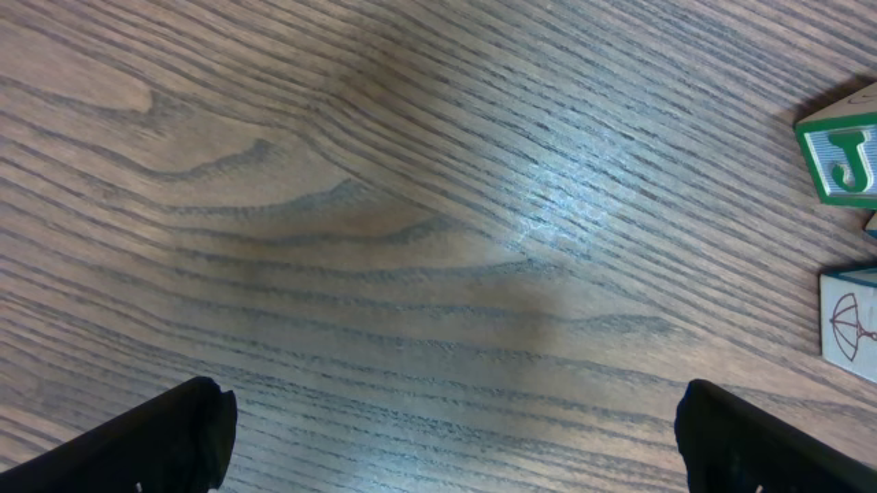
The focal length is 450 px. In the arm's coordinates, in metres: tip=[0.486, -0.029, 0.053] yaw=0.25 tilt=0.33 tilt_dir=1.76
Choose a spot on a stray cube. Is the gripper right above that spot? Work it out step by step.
Stray cube: at (836, 132)
Spot straight below the gripper: (433, 325)
Gap right in the picture: about 0.114 m
Gap up in the picture: about 0.064 m
Picture right, in the arm's axes = (cos(yaw), sin(yaw)) = (cos(0.25), sin(0.25)) = (0.969, 0.247)
Picture up, in the arm's axes = (-sin(yaw), cos(yaw)) = (-0.247, 0.969)
Move = gap right * picture right + gap up * picture up = 0.114 * (0.969, 0.247) + 0.064 * (-0.247, 0.969) = (0.095, 0.090) m
New position = tip + move = (0.486, -0.029) + (0.095, 0.090) = (0.581, 0.061) m
Distance to move = sqrt(0.095^2 + 0.090^2) = 0.131 m
Lined up (within 0.02 m)? 0.131 >= 0.02, so no
